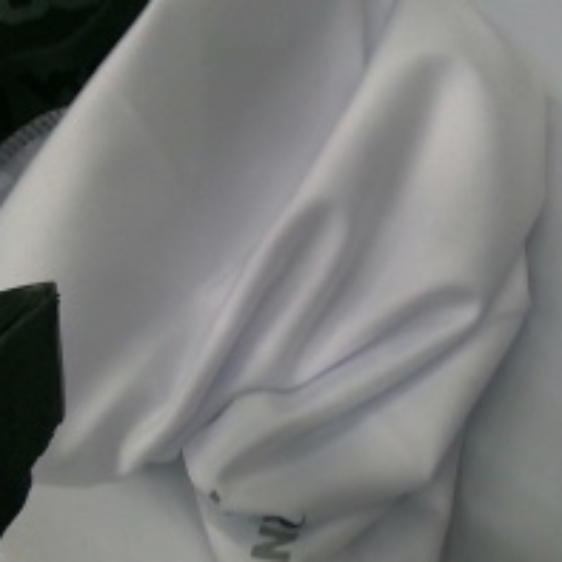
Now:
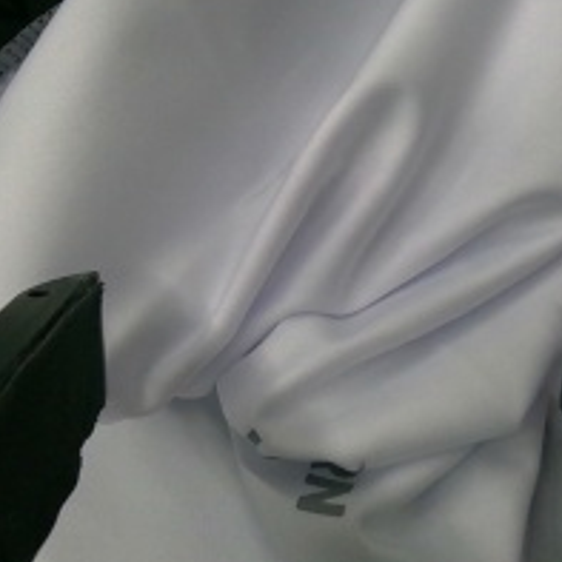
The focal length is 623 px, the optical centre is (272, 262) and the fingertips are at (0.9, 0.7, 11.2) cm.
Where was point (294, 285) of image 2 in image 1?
[248, 365]
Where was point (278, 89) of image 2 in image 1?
[231, 202]
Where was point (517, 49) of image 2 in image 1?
[427, 170]
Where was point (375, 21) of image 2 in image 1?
[311, 144]
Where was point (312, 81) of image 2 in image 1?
[259, 194]
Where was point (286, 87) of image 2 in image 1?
[238, 199]
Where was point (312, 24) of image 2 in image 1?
[258, 147]
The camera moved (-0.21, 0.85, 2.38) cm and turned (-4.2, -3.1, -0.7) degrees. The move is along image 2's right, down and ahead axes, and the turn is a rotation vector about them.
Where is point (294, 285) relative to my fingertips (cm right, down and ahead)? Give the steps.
Same point in image 1: (248, 365)
Lens distortion: small
Corrected for the turn = (248, 365) rotated by (4.2, 3.1, 0.7) degrees = (281, 318)
Parallax in y = 318 − 285 = 33 px
Pixels from centre = 318 − 262 = 56 px
Depth = (focal length × move down − pixels from centre × move ahead) / parallax = (623 × 0.85 − 56 × 2.38) / 33 = (529.55 − 133.28) / 33 = 396.27 / 33 = 12.0 cm
Right of the camera = (x − centre x) × depth / focal length = (294 − 272) × 12.0 / 623 = 0.4 cm
Down from the camera = (y − centre y) × depth / focal length = (285 − 262) × 12.0 / 623 = 0.4 cm
Offset = (right, down, depth) − fingertips = (0.4, 0.4, 12.0) − (0.9, 0.7, 11.2) = (-0.5, -0.3, 0.8) cm
Between the fingers? maybe
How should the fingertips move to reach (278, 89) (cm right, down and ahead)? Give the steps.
Same point in image 1: (231, 202)
Lens distortion: small
Corrected for the turn = (231, 202) rotated by (4.2, 3.1, 0.7) degrees = (266, 155)
Parallax in y = 155 − 89 = 66 px
Pixels from centre = 155 − 262 = -107 px
Depth = (focal length × move down − pixels from centre × move ahead) / parallax = (623 × 0.85 − (-107) × 2.38) / 66 = (529.55 − (-254.66)) / 66 = 784.21 / 66 = 11.9 cm
Right of the camera = (x − centre x) × depth / focal length = (278 − 272) × 11.9 / 623 = 0.1 cm
Down from the camera = (y − centre y) × depth / focal length = (89 − 262) × 11.9 / 623 = -3.3 cm
Offset = (right, down, depth) − fingertips = (0.1, -3.3, 11.9) − (0.9, 0.7, 11.2) = (-0.8, -4.0, 0.7) cm
Between the fingers? no
